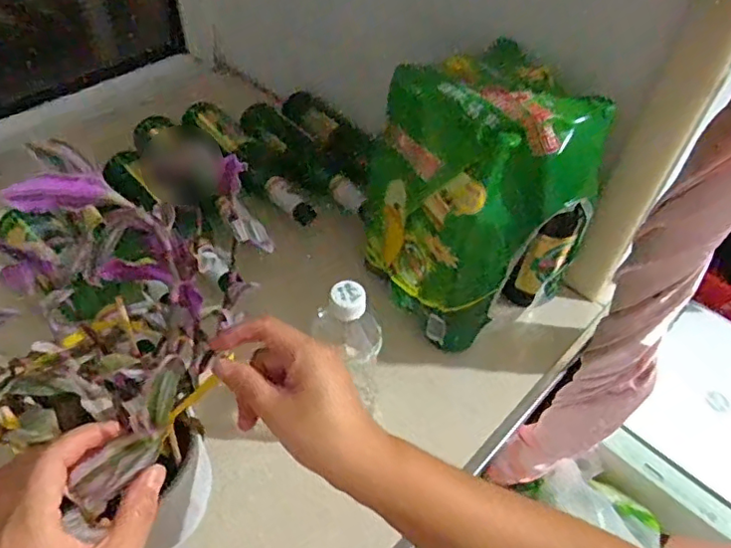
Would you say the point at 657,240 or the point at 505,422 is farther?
the point at 505,422

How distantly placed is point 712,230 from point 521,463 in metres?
0.53

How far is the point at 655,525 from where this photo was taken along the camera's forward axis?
2.762ft

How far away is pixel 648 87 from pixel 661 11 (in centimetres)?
10.0

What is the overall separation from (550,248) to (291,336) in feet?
1.31

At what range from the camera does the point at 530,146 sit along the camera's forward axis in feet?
1.80

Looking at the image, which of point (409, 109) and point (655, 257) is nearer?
point (655, 257)

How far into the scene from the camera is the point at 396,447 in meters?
0.37

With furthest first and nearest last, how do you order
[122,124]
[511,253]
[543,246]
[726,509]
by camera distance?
[122,124]
[726,509]
[543,246]
[511,253]

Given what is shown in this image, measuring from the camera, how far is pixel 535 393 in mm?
684

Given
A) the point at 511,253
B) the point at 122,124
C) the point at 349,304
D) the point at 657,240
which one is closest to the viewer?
the point at 349,304

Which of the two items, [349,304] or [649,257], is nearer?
[349,304]

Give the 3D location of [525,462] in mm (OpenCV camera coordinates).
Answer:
(254, 299, 893)

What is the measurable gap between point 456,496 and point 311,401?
4.44 inches

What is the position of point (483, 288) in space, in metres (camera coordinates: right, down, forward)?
(0.126, 0.016, 0.608)

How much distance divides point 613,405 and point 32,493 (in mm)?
654

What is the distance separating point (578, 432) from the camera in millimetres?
800

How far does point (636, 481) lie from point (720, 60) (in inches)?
24.66

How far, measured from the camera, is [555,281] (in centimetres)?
70.5

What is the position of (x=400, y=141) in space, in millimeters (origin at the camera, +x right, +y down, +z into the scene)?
(38, -139, 610)

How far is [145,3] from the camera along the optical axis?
984mm

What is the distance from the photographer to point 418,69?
0.57 metres

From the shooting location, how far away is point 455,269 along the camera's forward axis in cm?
60.3
